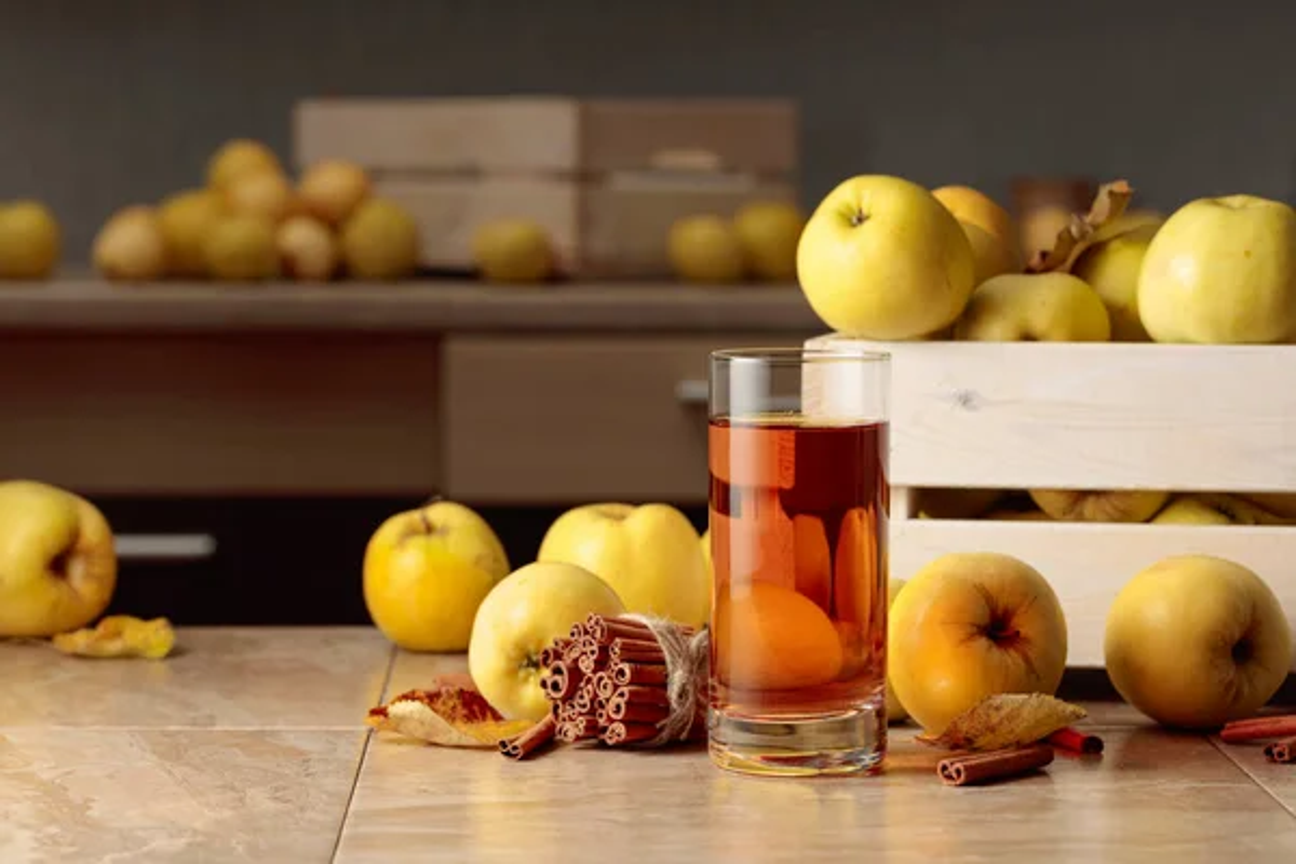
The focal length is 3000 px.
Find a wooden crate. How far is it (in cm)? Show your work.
Pixel: (562, 167)
Endpoints: (299, 158), (795, 176)
Size in the image = sqrt((795 - 299)^2 + (176 - 158)^2) = 496 px
Physical size ≈ 41.8 cm
Distance from the camera = focal length * physical size / size in the image = 3000 * 41.8 / 496 = 252.8 cm
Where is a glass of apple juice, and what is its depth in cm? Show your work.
Pixel: (800, 560)
Endpoints: (795, 772), (800, 348)
Size in the image = sqrt((800 - 795)^2 + (772 - 348)^2) = 424 px
Physical size ≈ 15.0 cm
Distance from the camera = focal length * physical size / size in the image = 3000 * 15.0 / 424 = 106.1 cm
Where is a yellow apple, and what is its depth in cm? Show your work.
Pixel: (973, 636)
Endpoints: (891, 675), (1055, 597)
Size in the image = sqrt((1055 - 891)^2 + (675 - 597)^2) = 182 px
Physical size ≈ 6.8 cm
Distance from the camera = focal length * physical size / size in the image = 3000 * 6.8 / 182 = 112.1 cm
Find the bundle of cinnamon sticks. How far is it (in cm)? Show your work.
Pixel: (605, 687)
Endpoints: (500, 744), (703, 683)
Size in the image = sqrt((703 - 500)^2 + (744 - 683)^2) = 212 px
Physical size ≈ 7.8 cm
Distance from the camera = focal length * physical size / size in the image = 3000 * 7.8 / 212 = 110.4 cm
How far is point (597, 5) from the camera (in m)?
2.747
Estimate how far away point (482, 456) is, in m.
2.160
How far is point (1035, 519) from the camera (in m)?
1.253
